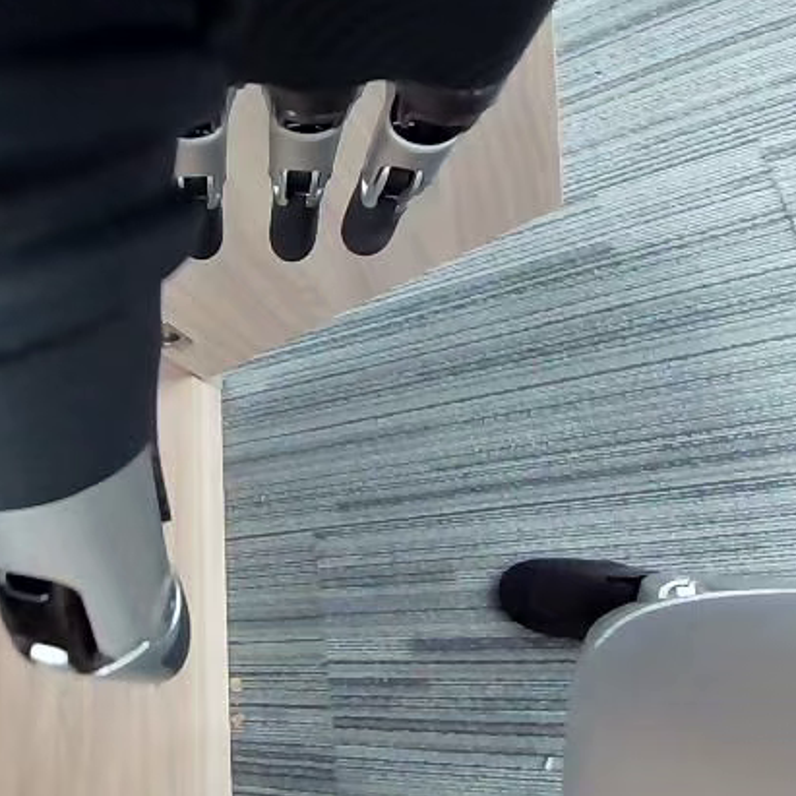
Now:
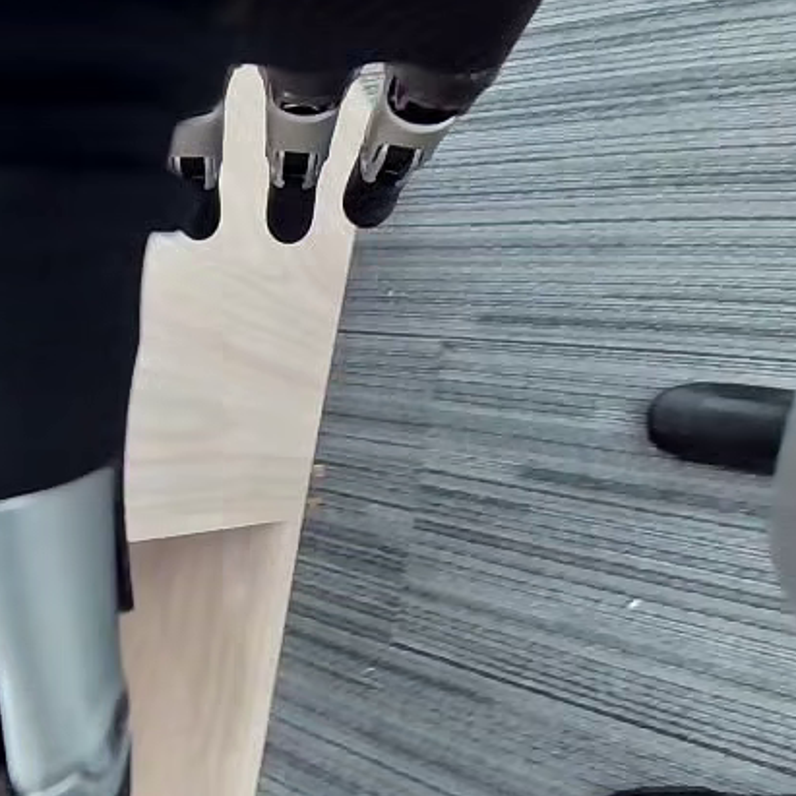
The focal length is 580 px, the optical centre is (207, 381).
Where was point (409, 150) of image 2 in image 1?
on the gripper
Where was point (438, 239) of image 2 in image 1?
[293, 444]
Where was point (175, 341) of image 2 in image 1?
hidden
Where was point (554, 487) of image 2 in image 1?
[444, 655]
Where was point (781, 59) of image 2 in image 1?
[498, 268]
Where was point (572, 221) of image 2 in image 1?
[388, 413]
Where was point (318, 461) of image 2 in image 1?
[234, 675]
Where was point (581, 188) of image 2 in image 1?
[386, 388]
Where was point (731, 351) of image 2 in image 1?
[541, 499]
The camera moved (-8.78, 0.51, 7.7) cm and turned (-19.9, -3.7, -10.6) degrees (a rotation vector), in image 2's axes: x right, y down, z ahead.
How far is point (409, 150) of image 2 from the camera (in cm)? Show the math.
In image 1: it moves with the camera, so can't triangulate
Depth by eye ≈ 14.9 cm
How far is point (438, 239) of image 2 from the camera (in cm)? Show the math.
In image 1: (293, 444)
Lens distortion: small
Corrected for the turn = (293, 444) rotated by (19.9, 3.7, 10.6) degrees = (339, 259)
Disparity in x = 339 − 438 = -99 px
Pixels from centre = 339 − 207 = 132 px
Depth = (focal length × move right − pixels from centre × move ahead) / disparity = (580 × (-8.78) − 132 × 7.7) / (-99) = (-5092.4 − 1016.4) / (-99) = -6108.8 / (-99) = 61.7 cm
